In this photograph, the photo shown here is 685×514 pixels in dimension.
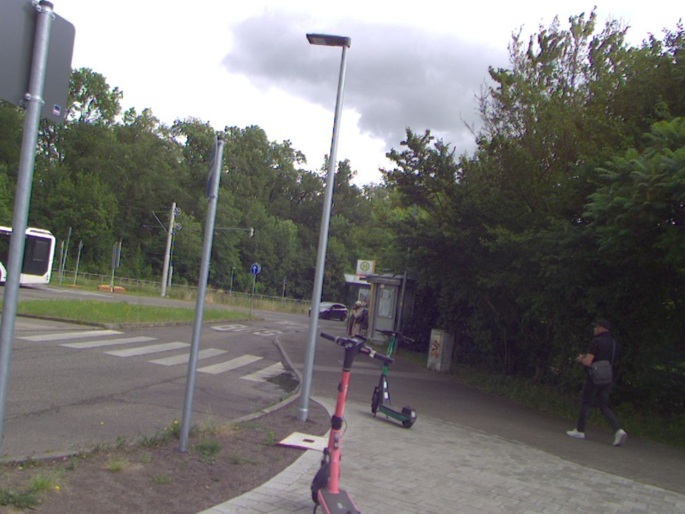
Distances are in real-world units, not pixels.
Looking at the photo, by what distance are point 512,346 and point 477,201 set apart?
5408 mm

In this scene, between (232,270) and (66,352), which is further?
(232,270)

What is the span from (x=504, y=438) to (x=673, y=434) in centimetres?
359

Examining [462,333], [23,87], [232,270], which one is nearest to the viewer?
[23,87]

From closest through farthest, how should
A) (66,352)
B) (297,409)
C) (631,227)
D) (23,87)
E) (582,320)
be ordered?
(23,87)
(297,409)
(631,227)
(66,352)
(582,320)

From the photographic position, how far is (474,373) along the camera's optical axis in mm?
18565

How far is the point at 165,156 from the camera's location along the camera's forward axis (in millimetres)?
79457

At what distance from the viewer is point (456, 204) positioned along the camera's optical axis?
17621 mm

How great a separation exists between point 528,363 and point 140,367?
37.4ft

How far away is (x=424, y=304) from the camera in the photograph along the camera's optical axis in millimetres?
23435

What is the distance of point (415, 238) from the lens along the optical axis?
16258 mm

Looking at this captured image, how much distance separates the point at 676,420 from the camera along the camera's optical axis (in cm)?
1227

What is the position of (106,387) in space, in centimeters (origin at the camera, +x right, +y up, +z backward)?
(-353, -188, -917)

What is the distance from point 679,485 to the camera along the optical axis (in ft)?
23.4

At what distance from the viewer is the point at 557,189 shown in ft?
48.2

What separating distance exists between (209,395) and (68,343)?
5.33 meters

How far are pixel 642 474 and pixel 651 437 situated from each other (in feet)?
11.9

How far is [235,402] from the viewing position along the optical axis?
9782mm

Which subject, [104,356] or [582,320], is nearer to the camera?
[104,356]

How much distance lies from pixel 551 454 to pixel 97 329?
13.0m

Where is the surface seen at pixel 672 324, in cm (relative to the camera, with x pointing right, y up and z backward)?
(653, -131, -1312)

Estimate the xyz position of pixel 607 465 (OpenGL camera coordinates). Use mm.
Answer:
(3222, -2455, -7875)

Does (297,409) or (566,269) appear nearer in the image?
(297,409)
